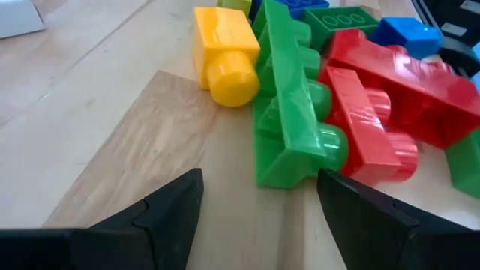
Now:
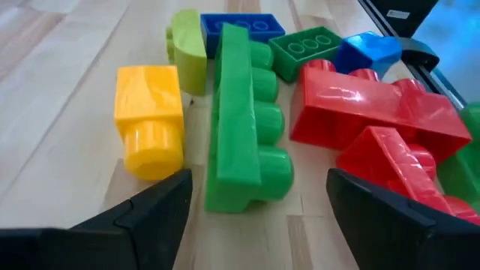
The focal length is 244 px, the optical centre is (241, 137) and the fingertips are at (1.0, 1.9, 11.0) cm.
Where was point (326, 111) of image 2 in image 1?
[351, 66]
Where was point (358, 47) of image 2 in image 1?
[395, 27]
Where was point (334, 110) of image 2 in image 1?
[360, 67]
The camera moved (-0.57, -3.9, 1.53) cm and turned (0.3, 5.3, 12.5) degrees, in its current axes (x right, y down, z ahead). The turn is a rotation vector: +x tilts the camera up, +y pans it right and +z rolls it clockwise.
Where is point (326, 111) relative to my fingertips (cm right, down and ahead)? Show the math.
Same point in image 1: (351, 66)
Lens distortion: small
With the camera's turn undone = (351, 66) rotated by (-0.3, -5.3, -12.5) degrees = (308, 51)
Shift in y = 51 - 111 = -60 px
Pixels from centre = 51 - 137 = -86 px
Depth = (focal length × move down - pixels from centre × move ahead) / shift = (244 × (-3.9) - (-86) × 1.53) / (-60) = (-951.6 - (-131.58)) / (-60) = -820.02 / (-60) = 13.7 cm
Right of the camera = (x - centre x) × depth / focal length = (326 - 241) × 13.7 / 244 = 4.8 cm
Down from the camera = (y - centre y) × depth / focal length = (111 - 137) × 13.7 / 244 = -1.5 cm
From the fingertips = (right, down, depth) - fingertips = (4.8, -1.5, 13.7) - (1.0, 1.9, 11.0) = (3.8, -3.4, 2.7) cm
Between the fingers? no
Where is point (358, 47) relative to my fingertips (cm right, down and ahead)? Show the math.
Same point in image 1: (395, 27)
Lens distortion: small
With the camera's turn undone = (395, 27) rotated by (-0.3, -5.3, -12.5) degrees = (340, 7)
Shift in y = 7 - 47 = -40 px
Pixels from centre = 7 - 137 = -130 px
Depth = (focal length × move down - pixels from centre × move ahead) / shift = (244 × (-3.9) - (-130) × 1.53) / (-40) = (-951.6 - (-198.9)) / (-40) = -752.7 / (-40) = 18.8 cm
Right of the camera = (x - centre x) × depth / focal length = (358 - 241) × 18.8 / 244 = 9.0 cm
Down from the camera = (y - centre y) × depth / focal length = (47 - 137) × 18.8 / 244 = -6.9 cm
From the fingertips = (right, down, depth) - fingertips = (9.0, -6.9, 18.8) - (1.0, 1.9, 11.0) = (8.0, -8.8, 7.8) cm
Between the fingers? no
